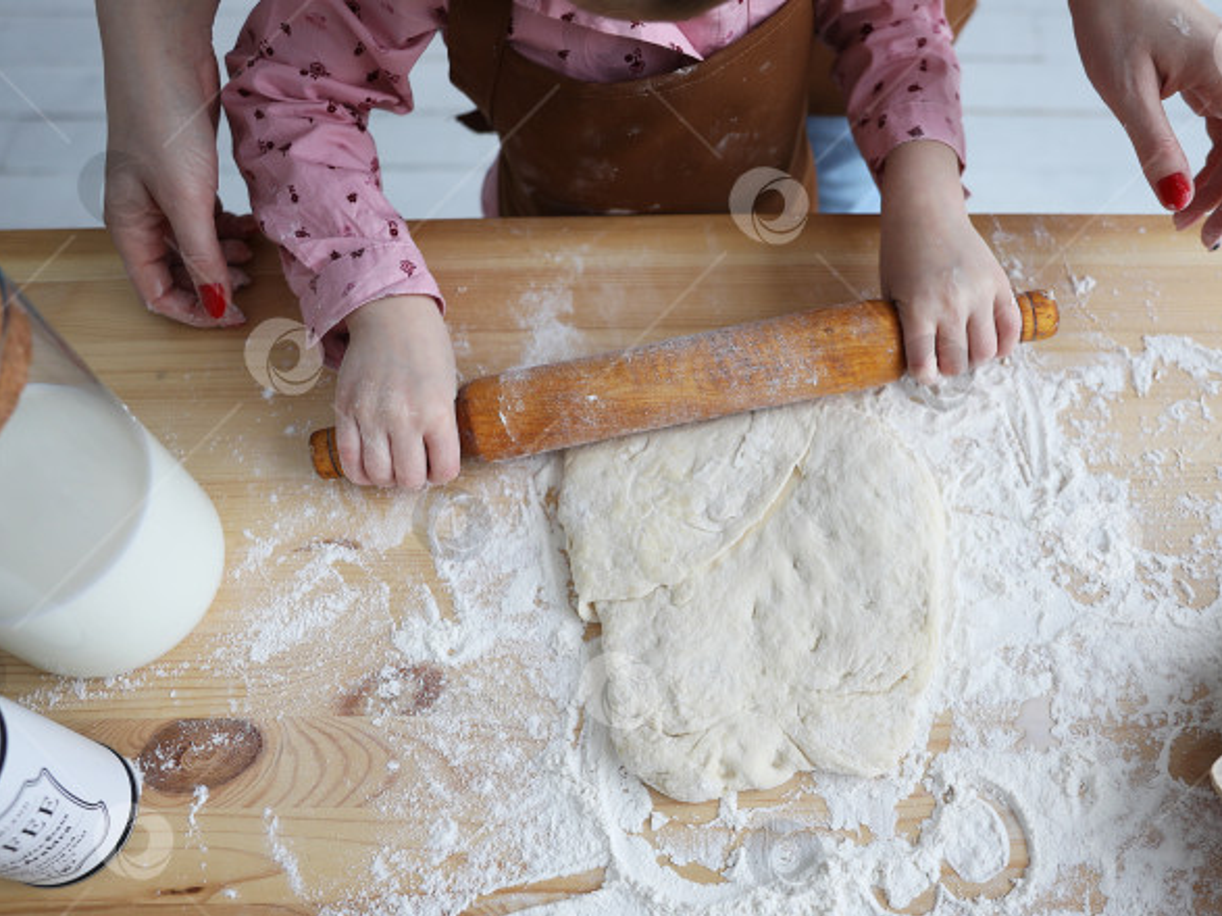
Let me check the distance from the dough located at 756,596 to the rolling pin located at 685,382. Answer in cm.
The distance is about 11.6 cm.

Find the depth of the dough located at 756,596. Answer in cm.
The camera is 61.2 cm from the dough located at 756,596.

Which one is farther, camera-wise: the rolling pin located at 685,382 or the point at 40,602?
I'd go with the rolling pin located at 685,382.

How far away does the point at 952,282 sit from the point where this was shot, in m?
Roughly 0.636 m.

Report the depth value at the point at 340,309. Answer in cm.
Depth: 61.4 cm.

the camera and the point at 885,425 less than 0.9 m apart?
yes

